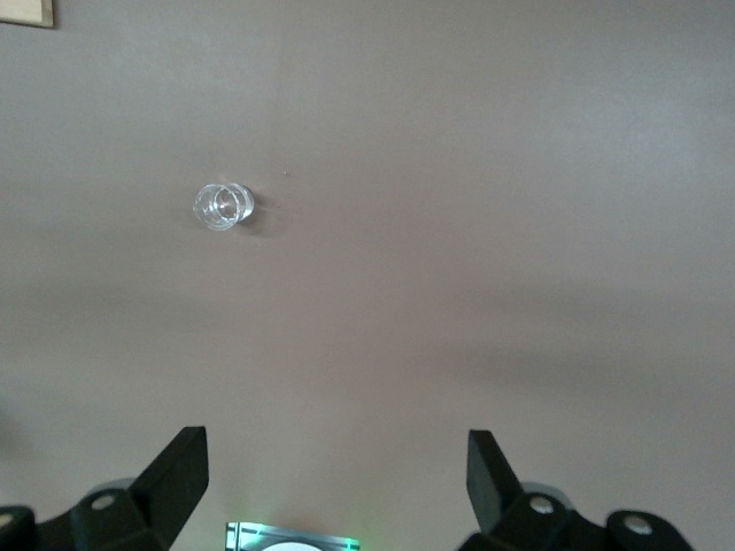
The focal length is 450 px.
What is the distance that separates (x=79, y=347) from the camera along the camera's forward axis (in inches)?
23.12

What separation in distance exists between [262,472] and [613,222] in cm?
56.3

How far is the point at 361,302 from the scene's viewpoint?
552 millimetres

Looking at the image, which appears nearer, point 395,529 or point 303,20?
point 303,20

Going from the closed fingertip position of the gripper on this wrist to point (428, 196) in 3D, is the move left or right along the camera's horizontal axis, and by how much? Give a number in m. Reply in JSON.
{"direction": "right", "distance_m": 0.078}

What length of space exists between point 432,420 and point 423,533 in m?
0.185

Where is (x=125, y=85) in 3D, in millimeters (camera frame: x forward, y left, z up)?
(500, 278, 218)

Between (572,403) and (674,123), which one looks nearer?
(674,123)

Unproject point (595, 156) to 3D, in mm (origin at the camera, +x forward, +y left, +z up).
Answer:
(495, -252, 135)

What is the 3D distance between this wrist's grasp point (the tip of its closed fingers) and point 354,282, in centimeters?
38.7

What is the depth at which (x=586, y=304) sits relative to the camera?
539mm

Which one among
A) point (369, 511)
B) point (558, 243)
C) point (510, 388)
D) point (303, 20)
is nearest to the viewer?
point (303, 20)

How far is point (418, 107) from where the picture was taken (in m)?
0.491

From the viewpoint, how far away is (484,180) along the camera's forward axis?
508 millimetres

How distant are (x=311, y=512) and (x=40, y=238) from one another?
0.516 m

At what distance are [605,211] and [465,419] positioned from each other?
311 millimetres

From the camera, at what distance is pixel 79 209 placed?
1.769ft

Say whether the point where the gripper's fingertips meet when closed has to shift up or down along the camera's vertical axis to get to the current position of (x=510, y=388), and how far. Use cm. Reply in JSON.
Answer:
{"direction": "down", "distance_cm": 8.4}

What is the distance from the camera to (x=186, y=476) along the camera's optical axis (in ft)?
0.436

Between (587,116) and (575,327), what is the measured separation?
0.248 meters

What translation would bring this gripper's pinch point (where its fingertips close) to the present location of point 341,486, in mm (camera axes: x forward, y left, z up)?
(459, 30, -234)

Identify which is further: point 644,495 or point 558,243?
point 644,495

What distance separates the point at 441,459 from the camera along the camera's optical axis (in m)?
0.604

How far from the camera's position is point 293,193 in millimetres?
522

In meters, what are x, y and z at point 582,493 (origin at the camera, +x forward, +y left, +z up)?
(0.607, -0.293, -0.298)

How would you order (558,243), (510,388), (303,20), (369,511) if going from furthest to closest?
(369,511) → (510,388) → (558,243) → (303,20)

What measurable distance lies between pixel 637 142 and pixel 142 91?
55.9 cm
